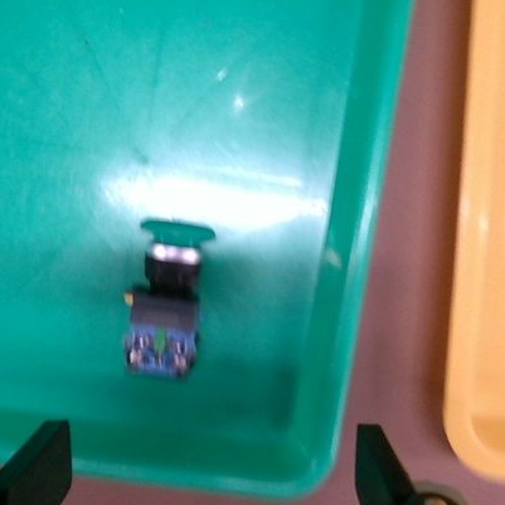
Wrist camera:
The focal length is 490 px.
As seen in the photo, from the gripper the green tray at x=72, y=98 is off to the left.
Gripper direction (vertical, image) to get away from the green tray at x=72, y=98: down.
